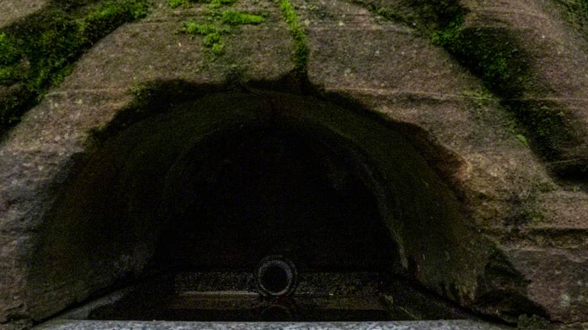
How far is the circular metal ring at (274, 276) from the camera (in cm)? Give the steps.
Endpoints: (255, 276), (298, 276)
Physical size ≈ 9.2 cm
Apparent size = 298 − 255 = 43 px
Focal length ≈ 550 px
Depth = focal length × physical size ÷ apparent size = 550 × 9.2 ÷ 43 = 117.7 cm
